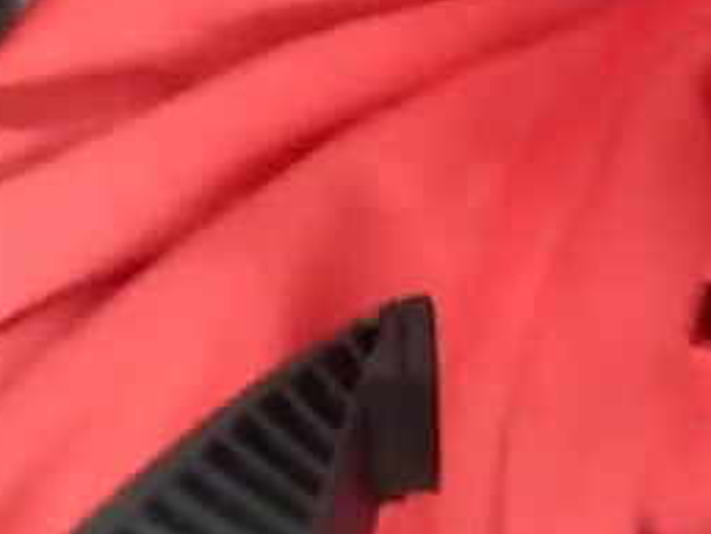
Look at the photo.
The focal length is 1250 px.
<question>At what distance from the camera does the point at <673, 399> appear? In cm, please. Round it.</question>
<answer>approx. 18 centimeters</answer>
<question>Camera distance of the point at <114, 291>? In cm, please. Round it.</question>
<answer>approx. 14 centimeters</answer>
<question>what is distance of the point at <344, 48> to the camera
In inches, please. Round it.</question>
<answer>approx. 6 inches</answer>
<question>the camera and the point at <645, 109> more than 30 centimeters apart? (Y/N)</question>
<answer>N</answer>
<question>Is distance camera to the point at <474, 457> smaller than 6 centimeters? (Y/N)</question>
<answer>N</answer>
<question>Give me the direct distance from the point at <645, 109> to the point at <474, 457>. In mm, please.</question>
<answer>approx. 42 millimeters</answer>
